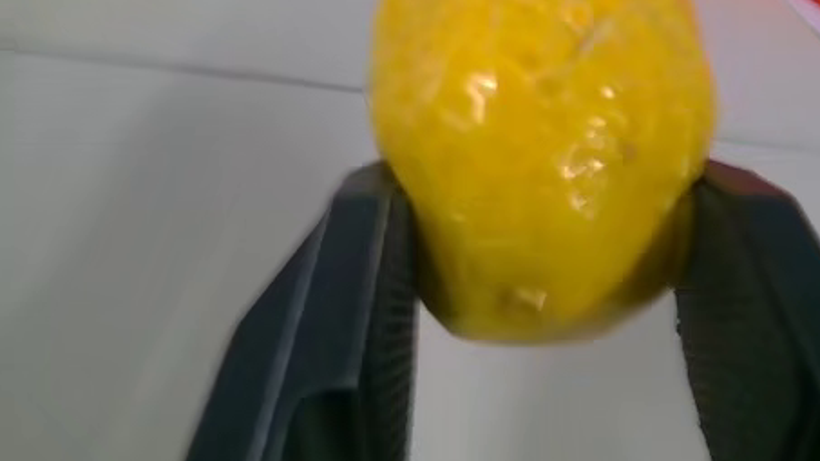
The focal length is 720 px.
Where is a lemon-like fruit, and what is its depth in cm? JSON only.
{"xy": [543, 96], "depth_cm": 7.4}
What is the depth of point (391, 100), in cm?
8.3
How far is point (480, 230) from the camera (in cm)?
7.6
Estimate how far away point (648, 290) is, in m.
0.08
